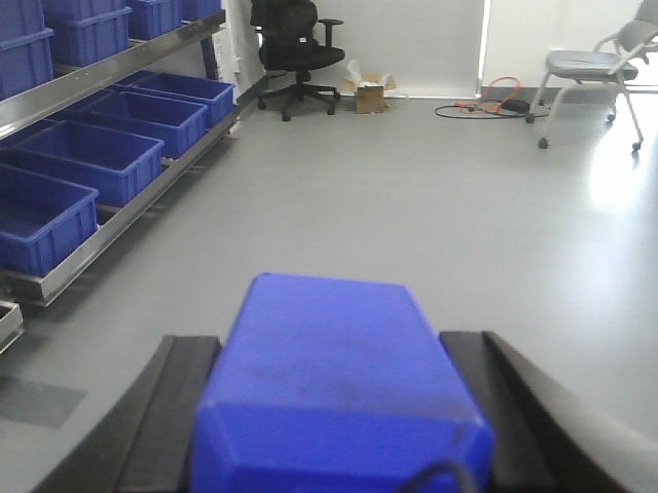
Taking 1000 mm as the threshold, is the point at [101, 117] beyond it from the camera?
yes

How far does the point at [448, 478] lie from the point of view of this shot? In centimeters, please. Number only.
6.7

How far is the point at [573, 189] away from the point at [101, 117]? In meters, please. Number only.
2.252

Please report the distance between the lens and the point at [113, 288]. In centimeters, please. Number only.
193.9

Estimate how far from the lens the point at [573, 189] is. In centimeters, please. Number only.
246.1

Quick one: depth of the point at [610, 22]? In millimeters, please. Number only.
3289

